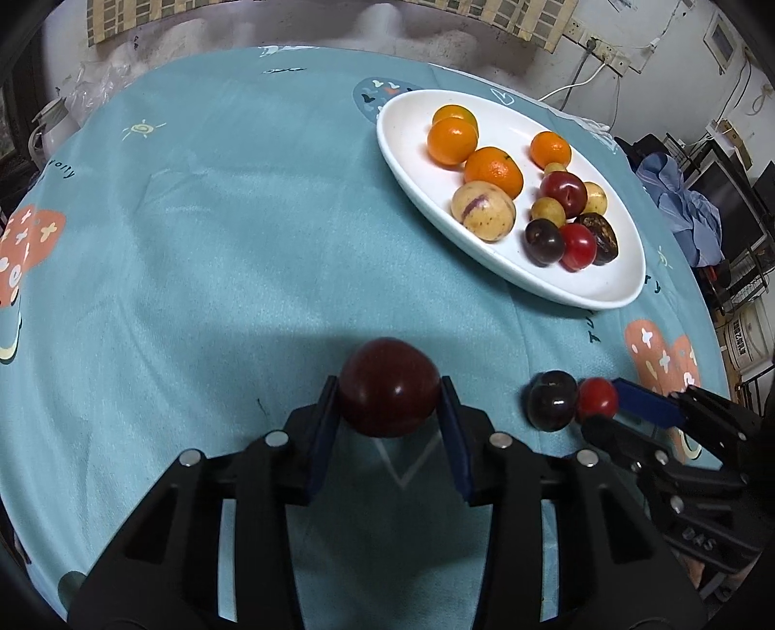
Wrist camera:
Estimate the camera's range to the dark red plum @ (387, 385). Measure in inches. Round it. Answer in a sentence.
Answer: The dark red plum @ (387, 385) has a depth from the camera of 4 inches.
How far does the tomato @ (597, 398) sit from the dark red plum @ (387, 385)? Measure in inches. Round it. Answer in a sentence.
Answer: The tomato @ (597, 398) lies at a distance from the dark red plum @ (387, 385) of about 5 inches.
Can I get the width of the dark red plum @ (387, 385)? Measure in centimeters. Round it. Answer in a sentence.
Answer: The true width of the dark red plum @ (387, 385) is 4 centimeters.
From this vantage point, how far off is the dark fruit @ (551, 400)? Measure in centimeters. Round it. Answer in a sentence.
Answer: The dark fruit @ (551, 400) sits 12 centimeters from the camera.
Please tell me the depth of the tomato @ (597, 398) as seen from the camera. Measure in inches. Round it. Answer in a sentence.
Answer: The tomato @ (597, 398) lies at roughly 5 inches from the camera.
